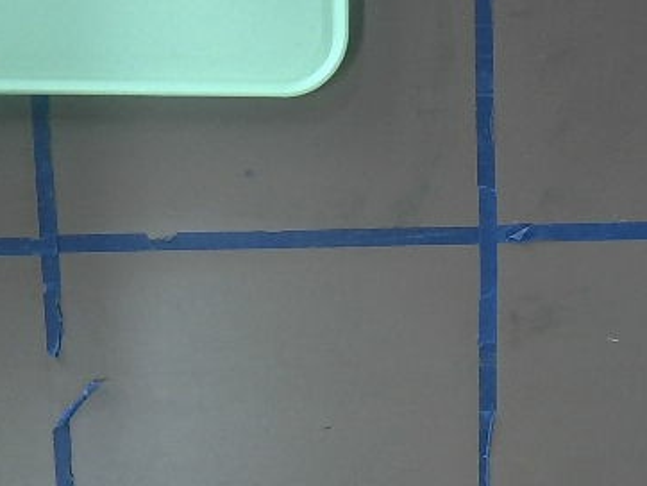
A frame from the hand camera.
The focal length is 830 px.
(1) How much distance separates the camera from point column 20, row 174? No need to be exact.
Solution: approx. 48 cm
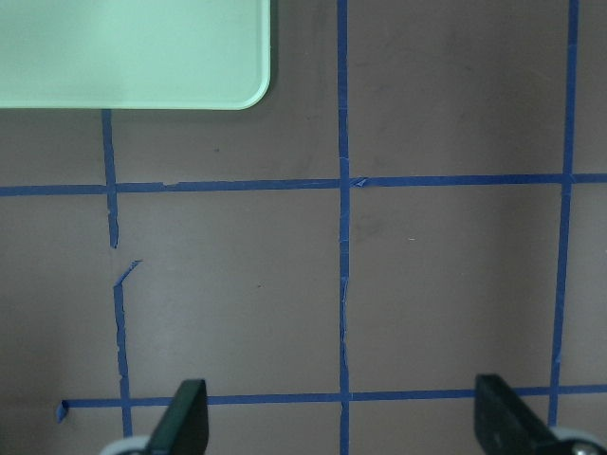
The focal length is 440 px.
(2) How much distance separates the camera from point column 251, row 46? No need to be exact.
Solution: approx. 44 cm
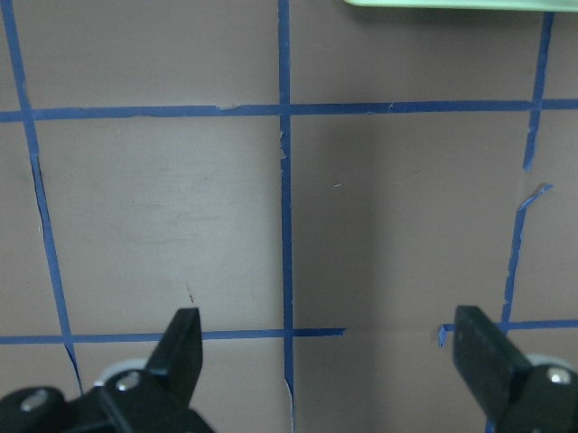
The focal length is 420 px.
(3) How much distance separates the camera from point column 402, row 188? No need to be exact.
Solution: approx. 42 cm
